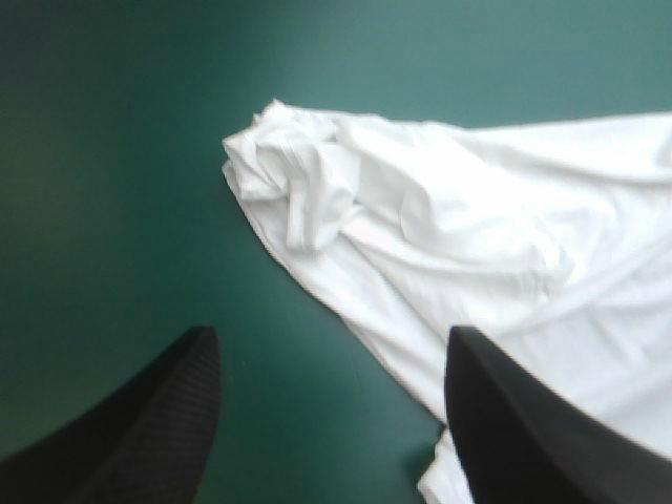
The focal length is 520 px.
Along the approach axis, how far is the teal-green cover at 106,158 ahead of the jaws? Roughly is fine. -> Approximately 28 centimetres
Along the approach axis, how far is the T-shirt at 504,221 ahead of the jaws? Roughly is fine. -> Approximately 26 centimetres
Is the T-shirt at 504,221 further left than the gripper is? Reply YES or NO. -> NO
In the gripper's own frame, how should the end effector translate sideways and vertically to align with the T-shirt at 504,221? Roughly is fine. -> Right 13 centimetres and down 6 centimetres
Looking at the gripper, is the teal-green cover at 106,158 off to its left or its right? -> Left
